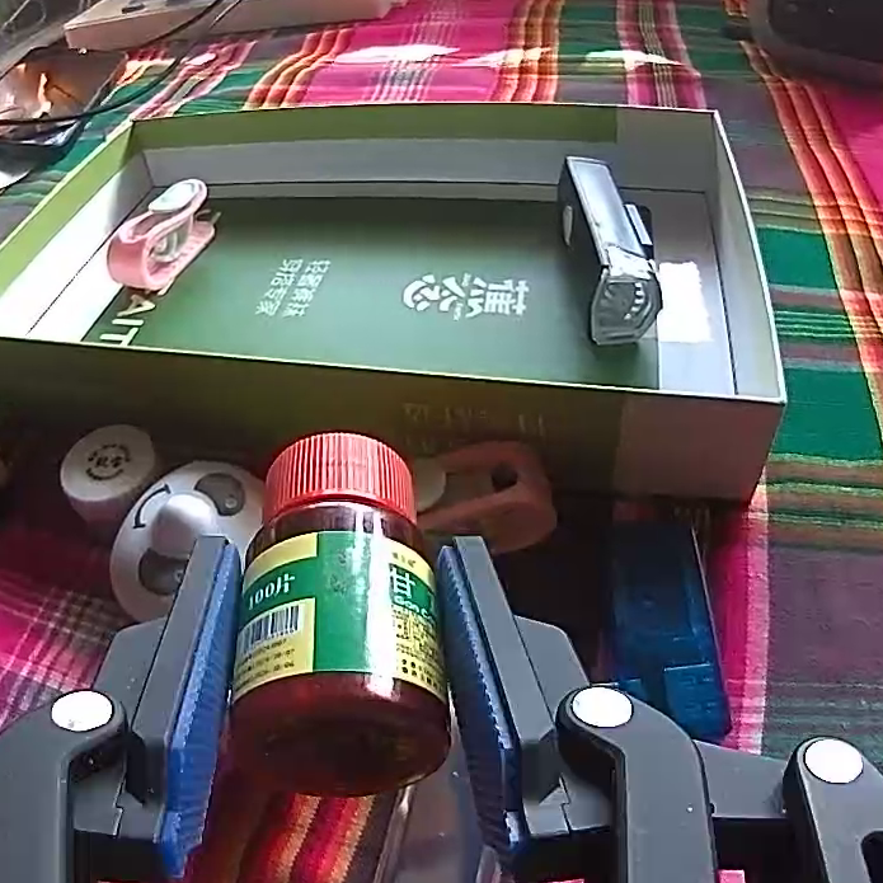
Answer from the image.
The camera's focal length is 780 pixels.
> Not the length, the width: how wide is the red-capped bottle? Measure in m.
0.027
